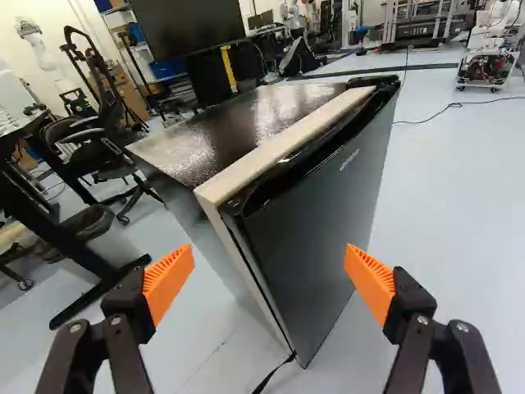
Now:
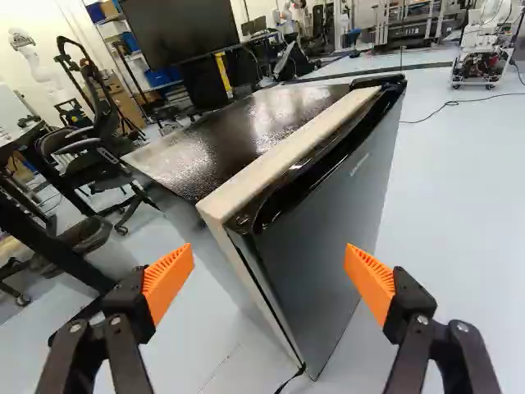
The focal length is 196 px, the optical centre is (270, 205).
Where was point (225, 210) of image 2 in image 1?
[220, 195]
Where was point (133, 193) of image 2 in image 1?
[135, 184]
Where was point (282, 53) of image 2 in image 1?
[288, 49]
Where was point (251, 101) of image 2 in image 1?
[253, 96]
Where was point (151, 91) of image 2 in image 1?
[155, 83]
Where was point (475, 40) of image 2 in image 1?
[482, 42]
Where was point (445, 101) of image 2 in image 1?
[449, 102]
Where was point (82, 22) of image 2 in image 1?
[88, 12]
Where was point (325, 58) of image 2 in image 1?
[331, 55]
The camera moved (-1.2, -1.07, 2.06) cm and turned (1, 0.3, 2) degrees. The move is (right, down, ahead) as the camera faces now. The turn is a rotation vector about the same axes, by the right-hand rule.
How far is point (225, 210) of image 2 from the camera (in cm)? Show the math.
Match in image 1: (220, 195)
Lens distortion: small
With the camera's turn undone = (220, 195) rotated by (-1, -0.3, -2) degrees = (219, 200)
Parallax in y = 200 − 210 = -10 px
Pixels from centre = 200 − 205 = -5 px
Depth = (focal length × move down − pixels from centre × move ahead) ÷ parallax = (196 × (-1.07) − (-5) × 2.06) ÷ (-10) = (-209.72 − (-10.3)) ÷ (-10) = -199.42 ÷ (-10) = 19.9 cm
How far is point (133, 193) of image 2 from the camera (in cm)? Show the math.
Match in image 1: (135, 184)
Lens distortion: small
With the camera's turn undone = (135, 184) rotated by (-1, -0.3, -2) degrees = (133, 192)
Parallax in y = 192 − 193 = -1 px, too small to triangulate
Estimated depth ≈ 200.1 cm
